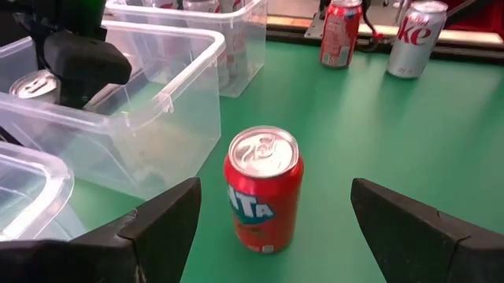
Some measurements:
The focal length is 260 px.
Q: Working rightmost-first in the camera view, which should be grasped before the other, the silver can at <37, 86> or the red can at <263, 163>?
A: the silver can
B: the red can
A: B
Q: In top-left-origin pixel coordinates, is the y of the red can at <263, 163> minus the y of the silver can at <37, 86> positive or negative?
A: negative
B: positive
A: B
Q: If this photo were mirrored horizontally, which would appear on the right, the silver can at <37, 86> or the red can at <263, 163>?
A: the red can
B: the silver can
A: B
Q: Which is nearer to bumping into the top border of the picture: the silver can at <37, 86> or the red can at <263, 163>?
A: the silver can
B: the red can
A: A
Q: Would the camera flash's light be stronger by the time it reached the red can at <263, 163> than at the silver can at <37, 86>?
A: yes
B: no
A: A
